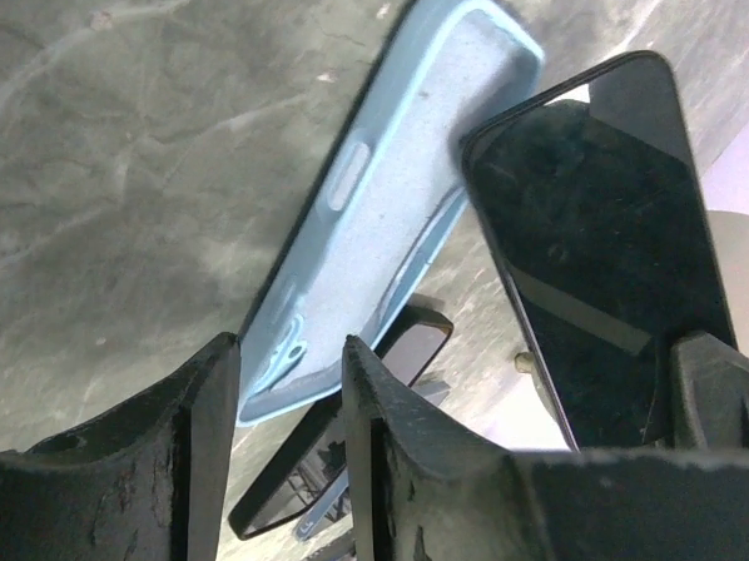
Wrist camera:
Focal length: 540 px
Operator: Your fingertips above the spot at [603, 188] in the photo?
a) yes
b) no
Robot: b) no
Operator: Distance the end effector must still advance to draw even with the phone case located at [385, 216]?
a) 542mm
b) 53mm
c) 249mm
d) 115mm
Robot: b) 53mm
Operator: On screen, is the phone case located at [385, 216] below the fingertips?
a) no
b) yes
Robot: a) no
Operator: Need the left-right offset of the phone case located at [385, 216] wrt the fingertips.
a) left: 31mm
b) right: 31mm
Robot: b) right: 31mm
